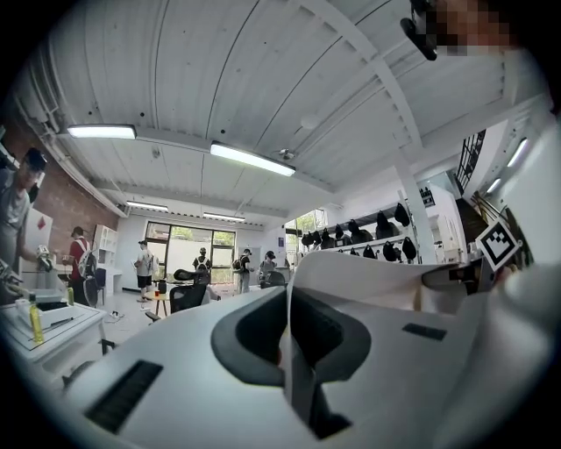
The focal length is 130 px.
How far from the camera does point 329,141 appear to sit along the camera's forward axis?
1687 mm

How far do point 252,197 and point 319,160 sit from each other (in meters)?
1.879

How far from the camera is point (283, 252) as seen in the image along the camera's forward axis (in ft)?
17.209

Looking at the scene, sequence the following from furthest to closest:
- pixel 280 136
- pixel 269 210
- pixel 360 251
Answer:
pixel 269 210 > pixel 360 251 > pixel 280 136

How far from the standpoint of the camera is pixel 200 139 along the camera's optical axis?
4.771 ft

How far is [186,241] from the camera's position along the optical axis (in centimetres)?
360.7

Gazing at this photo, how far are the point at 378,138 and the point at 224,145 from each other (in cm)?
213.8

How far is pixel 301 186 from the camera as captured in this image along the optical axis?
282.1 cm

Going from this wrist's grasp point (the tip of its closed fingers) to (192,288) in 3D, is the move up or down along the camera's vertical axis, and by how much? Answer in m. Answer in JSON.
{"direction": "down", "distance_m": 0.628}

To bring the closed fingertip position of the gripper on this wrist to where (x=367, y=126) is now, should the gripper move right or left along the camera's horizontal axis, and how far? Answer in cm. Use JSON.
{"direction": "right", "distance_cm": 113.8}

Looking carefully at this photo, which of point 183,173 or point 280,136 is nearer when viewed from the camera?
point 280,136

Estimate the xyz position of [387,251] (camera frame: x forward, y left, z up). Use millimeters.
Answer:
(1327, -1247, -341)

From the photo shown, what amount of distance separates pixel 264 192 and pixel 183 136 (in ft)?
6.446

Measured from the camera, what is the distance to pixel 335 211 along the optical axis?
23.626ft

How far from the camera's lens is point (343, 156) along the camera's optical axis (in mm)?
1965

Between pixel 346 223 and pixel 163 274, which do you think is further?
pixel 163 274

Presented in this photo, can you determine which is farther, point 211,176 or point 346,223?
point 211,176

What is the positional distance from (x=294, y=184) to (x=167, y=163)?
249.1cm

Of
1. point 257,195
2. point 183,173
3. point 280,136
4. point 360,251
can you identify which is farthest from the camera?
point 257,195

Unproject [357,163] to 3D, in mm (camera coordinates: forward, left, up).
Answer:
(2103, -1351, 1081)

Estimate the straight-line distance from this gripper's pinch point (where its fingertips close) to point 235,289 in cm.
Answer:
479.6

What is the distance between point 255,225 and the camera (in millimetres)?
4855

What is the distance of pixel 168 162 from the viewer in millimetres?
1751

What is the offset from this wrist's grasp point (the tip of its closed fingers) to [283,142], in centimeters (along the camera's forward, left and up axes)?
(160.1, -0.2, 119.9)

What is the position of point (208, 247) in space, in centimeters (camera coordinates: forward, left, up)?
(391.2, 241.9, -80.8)

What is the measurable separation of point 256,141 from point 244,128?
0.256 metres

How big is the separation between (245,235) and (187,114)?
3.867 m
